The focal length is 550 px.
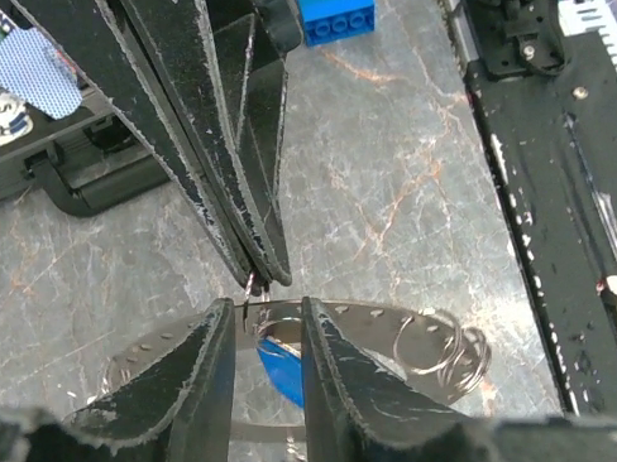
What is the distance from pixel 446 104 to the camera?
0.476 m

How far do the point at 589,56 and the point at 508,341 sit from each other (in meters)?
0.257

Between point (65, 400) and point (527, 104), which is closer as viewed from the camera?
point (65, 400)

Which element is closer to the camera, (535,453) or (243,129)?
(535,453)

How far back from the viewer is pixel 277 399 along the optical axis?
1.272ft

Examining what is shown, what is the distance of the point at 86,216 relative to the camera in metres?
0.460

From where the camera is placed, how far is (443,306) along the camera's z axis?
1.327ft

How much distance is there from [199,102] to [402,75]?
1.296 ft

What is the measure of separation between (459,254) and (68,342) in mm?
312

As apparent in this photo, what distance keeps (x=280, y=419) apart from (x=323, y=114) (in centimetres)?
25.9

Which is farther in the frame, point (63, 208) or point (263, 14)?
point (63, 208)

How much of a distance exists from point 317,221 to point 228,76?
0.296 m

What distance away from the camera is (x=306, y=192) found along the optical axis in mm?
454

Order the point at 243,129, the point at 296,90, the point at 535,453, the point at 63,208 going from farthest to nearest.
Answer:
the point at 296,90 → the point at 63,208 → the point at 243,129 → the point at 535,453

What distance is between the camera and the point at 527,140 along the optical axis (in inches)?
17.77

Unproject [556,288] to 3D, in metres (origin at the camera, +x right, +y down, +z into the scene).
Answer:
(0.177, 0.041, 0.401)

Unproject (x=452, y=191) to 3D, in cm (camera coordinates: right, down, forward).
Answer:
(11.2, -3.1, 44.1)

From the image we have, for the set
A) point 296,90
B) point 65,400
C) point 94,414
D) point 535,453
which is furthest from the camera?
point 296,90

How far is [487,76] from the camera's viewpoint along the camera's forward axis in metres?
0.481

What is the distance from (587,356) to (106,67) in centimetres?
36.8

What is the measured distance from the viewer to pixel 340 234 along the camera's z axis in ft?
1.430

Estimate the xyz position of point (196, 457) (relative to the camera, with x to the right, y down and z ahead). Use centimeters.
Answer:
(-1.7, 3.5, 8.3)

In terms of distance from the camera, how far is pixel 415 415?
0.250ft
